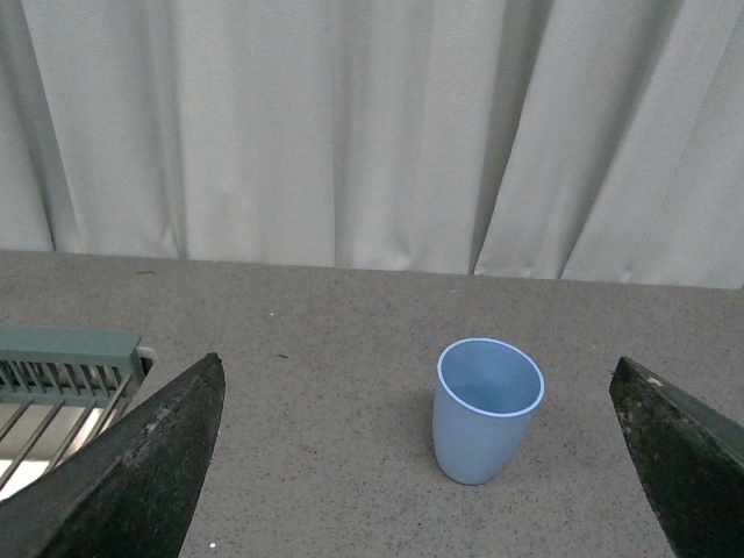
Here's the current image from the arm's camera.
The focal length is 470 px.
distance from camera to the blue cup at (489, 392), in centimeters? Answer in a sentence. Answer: The z-distance from the camera to the blue cup at (489, 392) is 39.2 cm.
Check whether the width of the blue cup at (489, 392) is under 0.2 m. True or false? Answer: True
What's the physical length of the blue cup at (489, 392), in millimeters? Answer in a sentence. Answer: The true length of the blue cup at (489, 392), not its pixel size, is 117 mm.
